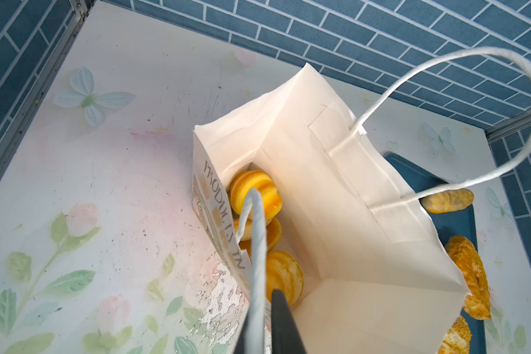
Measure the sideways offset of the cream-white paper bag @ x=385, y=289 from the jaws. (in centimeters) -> Centering the tool tip on the cream-white paper bag @ x=385, y=289 calls for a sideways translation of 11.6 cm to the right.
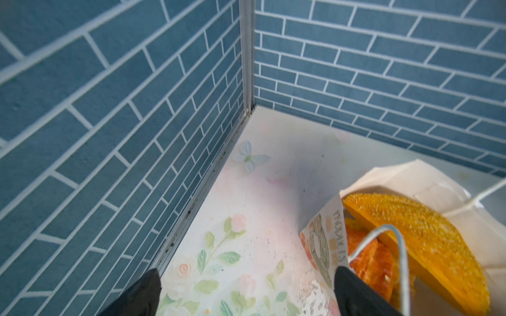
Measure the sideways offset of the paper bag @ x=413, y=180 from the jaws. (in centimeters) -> Centering the tool tip on the paper bag @ x=413, y=180 calls for a sideways translation of 21.5 cm to the right.
